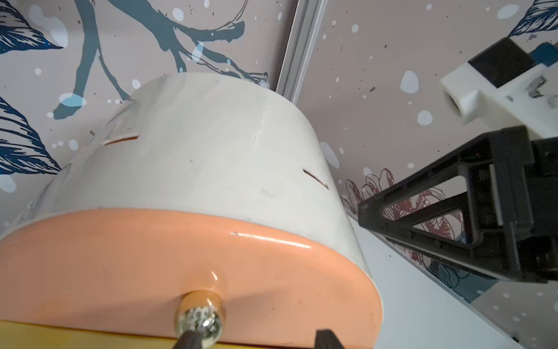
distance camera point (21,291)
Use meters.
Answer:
0.087 meters
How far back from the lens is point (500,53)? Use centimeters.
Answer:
19.4 centimeters
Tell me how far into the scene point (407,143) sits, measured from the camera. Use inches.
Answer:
20.3 inches
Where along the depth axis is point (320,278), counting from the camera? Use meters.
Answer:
0.098 meters
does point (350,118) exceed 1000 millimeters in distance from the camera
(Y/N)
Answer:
N
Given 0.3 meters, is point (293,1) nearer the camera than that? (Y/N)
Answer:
N
